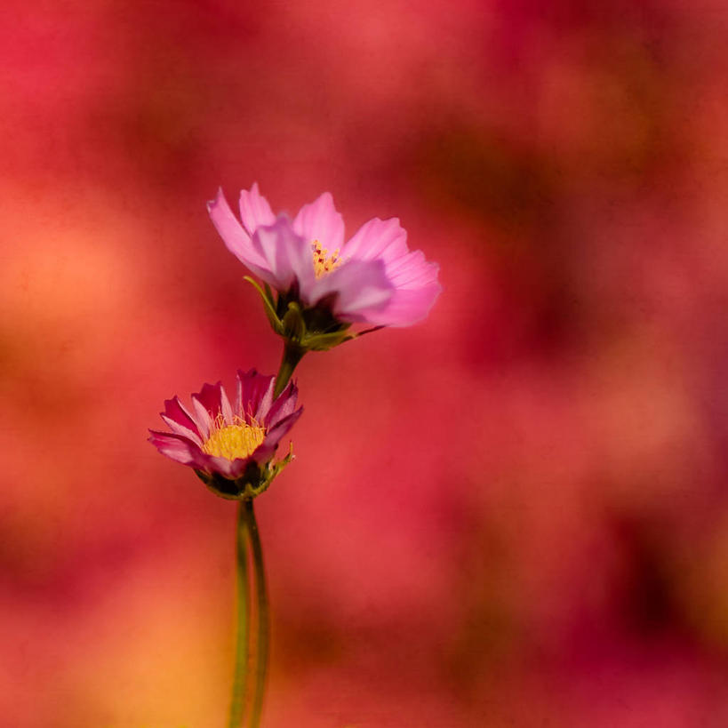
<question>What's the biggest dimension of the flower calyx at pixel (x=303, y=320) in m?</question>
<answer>0.034 m.</answer>
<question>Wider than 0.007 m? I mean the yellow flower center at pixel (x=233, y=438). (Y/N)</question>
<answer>Y.</answer>
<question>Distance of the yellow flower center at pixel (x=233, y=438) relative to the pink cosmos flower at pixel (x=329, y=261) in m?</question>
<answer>0.065 m.</answer>
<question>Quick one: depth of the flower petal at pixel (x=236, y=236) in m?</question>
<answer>0.389 m.</answer>
